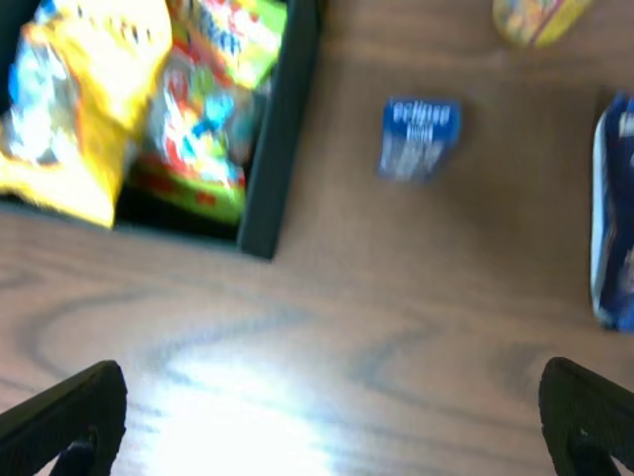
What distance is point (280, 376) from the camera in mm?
285

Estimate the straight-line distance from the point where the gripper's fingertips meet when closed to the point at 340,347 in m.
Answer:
0.193

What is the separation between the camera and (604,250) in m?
0.270

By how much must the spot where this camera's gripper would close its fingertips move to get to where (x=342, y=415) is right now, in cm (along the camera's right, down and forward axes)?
(1.5, 8.1, 18.4)

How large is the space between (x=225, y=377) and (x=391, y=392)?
0.363 ft

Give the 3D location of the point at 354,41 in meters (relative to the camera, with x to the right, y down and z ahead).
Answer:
(0.028, -0.143, 0.310)

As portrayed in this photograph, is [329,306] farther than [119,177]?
Yes

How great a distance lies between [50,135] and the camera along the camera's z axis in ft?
0.746

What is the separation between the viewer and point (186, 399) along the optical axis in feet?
0.946

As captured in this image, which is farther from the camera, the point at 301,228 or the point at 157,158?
the point at 301,228

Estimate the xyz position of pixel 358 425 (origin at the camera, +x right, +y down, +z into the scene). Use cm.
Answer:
(2.7, 12.1, 27.7)

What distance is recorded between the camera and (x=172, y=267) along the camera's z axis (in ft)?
0.984

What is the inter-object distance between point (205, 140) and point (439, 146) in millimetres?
139

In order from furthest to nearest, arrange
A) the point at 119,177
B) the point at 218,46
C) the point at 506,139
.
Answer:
the point at 506,139, the point at 218,46, the point at 119,177

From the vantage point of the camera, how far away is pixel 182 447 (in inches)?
11.21

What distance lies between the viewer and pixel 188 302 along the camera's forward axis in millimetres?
296

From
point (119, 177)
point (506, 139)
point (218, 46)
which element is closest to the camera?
point (119, 177)

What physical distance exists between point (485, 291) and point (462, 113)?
0.124 meters

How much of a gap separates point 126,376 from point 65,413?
239 millimetres

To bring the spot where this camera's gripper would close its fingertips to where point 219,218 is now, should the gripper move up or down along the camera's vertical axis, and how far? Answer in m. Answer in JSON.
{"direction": "up", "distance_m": 0.047}

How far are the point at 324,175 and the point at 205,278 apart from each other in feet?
0.357

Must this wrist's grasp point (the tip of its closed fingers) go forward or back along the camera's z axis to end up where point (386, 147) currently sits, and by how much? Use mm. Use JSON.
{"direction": "forward", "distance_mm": 150}

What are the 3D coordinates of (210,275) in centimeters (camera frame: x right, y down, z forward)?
(-7.3, 2.6, 29.7)

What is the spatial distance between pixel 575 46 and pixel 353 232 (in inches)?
8.09

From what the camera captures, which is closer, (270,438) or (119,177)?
(119,177)

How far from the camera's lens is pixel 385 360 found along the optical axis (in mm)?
281

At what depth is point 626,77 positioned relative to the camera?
0.291m
